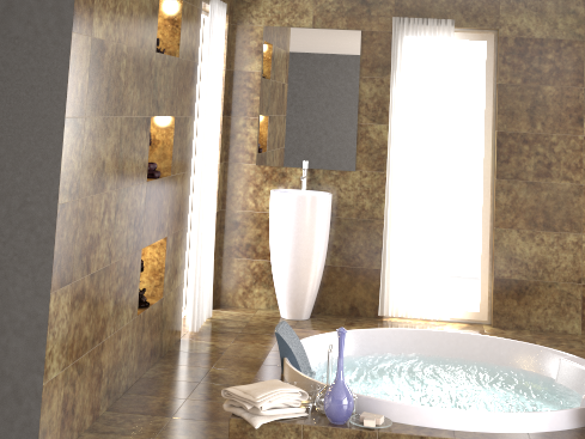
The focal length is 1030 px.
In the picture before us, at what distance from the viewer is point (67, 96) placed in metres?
4.35

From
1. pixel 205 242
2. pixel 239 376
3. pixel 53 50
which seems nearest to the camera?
pixel 53 50

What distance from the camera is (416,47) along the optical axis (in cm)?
790

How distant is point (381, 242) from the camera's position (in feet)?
26.5

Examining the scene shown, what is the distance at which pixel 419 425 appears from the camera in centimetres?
507

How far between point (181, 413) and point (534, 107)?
378cm

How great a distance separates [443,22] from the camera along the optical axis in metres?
7.83

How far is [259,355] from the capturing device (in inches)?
266

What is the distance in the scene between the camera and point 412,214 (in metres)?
8.00

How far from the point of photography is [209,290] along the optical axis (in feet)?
25.2

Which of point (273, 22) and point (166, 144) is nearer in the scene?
point (166, 144)

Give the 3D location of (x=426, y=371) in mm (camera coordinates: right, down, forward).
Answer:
(757, 825, 6264)

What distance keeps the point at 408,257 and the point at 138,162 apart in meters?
3.01

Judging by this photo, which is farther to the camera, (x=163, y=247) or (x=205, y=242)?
(x=205, y=242)

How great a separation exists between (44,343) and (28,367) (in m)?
0.12

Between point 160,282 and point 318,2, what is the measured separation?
106 inches

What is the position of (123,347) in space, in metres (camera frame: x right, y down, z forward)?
(-0.87, 0.64, 5.67)

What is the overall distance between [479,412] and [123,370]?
6.07 ft

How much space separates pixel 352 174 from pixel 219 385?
252 centimetres

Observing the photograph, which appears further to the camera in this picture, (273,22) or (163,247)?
(273,22)

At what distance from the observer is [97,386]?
5.25 meters

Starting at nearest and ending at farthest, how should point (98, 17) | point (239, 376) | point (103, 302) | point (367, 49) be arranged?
point (98, 17), point (103, 302), point (239, 376), point (367, 49)

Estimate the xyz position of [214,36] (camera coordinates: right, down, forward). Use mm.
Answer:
(-542, -1248, 7129)
